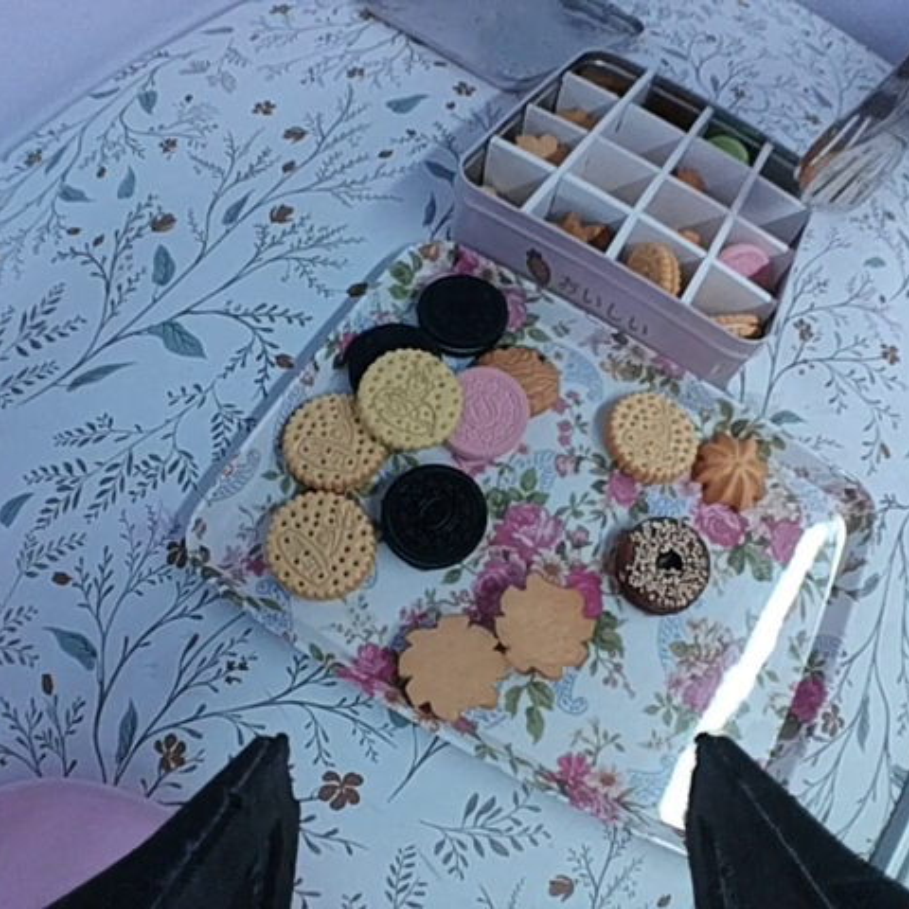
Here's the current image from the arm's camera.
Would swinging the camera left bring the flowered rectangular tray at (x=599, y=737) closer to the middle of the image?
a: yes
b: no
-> b
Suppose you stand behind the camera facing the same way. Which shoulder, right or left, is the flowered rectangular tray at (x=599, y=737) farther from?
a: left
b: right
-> a
